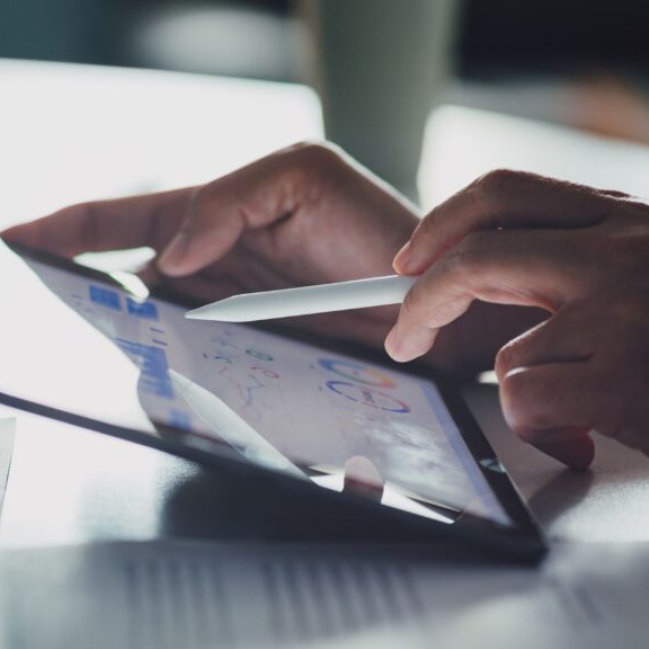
The distance from the camera to the tablet is 560 millimeters.
The 3D distance between the tablet at (242, 399) and the white stylus pen at (307, 300) comes to 50 millimeters.
As the crow flies, pixel (168, 557) to pixel (525, 263) is 176 millimeters.
